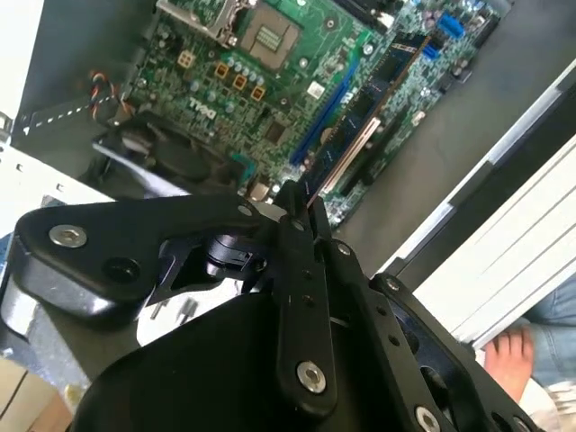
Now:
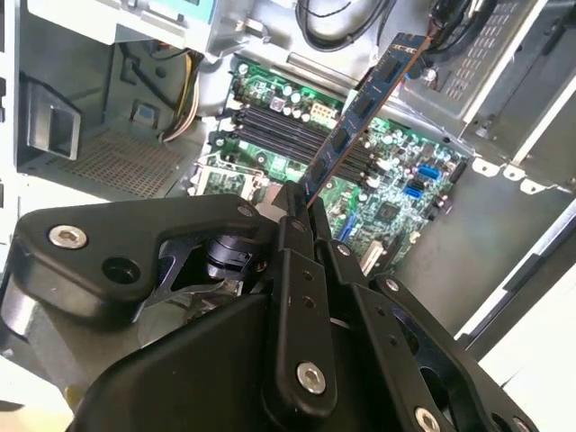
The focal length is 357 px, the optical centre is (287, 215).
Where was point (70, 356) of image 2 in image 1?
on the gripper
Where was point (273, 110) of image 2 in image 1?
out of view
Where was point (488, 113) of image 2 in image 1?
out of view
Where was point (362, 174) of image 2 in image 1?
[373, 11]
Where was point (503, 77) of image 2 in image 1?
out of view
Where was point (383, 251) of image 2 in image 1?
[379, 127]
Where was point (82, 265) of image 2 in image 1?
on the gripper
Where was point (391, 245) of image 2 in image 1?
[388, 125]
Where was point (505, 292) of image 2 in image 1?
[559, 93]
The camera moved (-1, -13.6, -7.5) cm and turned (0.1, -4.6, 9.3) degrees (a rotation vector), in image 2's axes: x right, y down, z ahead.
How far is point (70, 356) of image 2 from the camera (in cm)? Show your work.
Same point in image 1: it moves with the camera, so can't triangulate
Depth: about 6.1 cm
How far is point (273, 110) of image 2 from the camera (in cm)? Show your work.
Same point in image 1: out of view, so can't triangulate
Depth: about 33.2 cm
